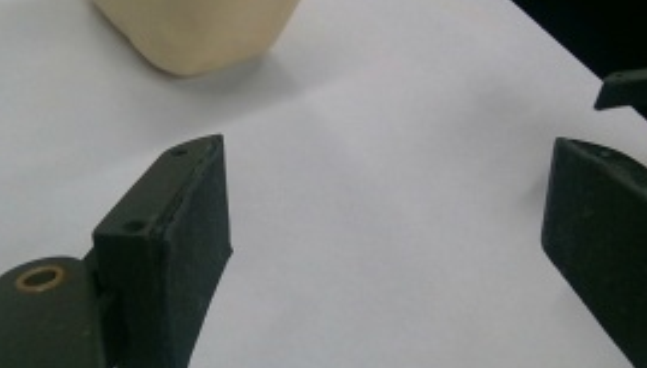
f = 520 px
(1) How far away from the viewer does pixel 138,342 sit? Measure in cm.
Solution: Roughly 7.6 centimetres from the viewpoint.
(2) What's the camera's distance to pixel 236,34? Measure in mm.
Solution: It's roughly 242 millimetres from the lens.
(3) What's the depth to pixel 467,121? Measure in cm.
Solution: Close to 35.0 centimetres.
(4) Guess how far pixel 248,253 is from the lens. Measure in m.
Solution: Pixel 248,253 sits about 0.214 metres away.
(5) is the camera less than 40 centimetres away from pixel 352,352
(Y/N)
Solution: Y
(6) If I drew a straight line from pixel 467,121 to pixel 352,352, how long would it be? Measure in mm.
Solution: 197 millimetres
